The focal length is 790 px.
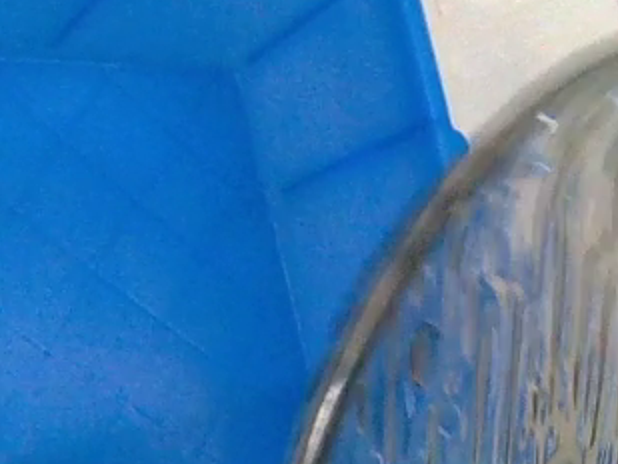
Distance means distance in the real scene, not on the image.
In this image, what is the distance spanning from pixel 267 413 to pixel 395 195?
0.103 meters

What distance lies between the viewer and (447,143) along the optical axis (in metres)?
0.290

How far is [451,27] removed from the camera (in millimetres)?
487

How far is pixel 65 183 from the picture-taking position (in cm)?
28.7

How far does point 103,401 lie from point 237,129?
136mm

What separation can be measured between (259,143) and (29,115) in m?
0.103

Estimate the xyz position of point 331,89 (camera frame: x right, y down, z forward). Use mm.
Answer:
(8, -56, 318)

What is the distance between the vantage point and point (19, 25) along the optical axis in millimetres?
265

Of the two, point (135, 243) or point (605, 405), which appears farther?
point (135, 243)

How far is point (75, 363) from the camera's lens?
0.887 feet

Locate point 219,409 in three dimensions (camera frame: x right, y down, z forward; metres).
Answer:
(-0.036, 0.070, 0.304)

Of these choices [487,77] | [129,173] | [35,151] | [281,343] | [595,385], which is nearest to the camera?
[595,385]

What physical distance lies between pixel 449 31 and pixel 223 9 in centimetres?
22.5

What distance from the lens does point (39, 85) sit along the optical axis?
29.1 cm

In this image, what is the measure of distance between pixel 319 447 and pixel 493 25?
47.8cm

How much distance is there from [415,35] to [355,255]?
8.5cm

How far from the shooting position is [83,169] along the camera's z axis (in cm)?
29.3

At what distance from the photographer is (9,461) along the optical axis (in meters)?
0.246

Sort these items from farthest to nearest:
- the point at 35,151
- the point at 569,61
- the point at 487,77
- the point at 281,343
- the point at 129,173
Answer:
the point at 569,61 → the point at 487,77 → the point at 281,343 → the point at 129,173 → the point at 35,151

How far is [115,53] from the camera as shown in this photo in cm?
30.5

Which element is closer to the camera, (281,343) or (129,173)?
(129,173)

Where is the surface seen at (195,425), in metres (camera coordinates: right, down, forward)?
(-0.044, 0.074, 0.295)
